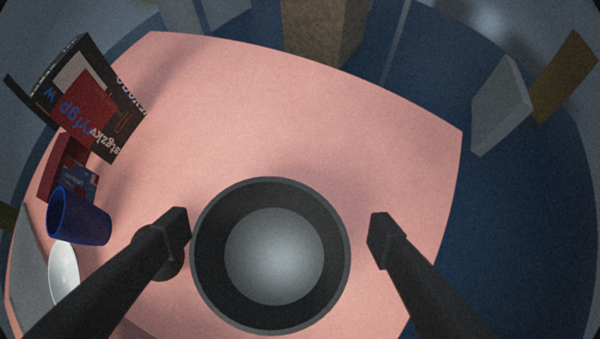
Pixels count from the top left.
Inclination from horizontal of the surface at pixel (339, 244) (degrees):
75
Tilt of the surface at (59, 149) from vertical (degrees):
89
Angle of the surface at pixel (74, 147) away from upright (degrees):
0
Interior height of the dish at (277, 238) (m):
0.03
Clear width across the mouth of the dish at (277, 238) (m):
0.09
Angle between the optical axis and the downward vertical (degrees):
25
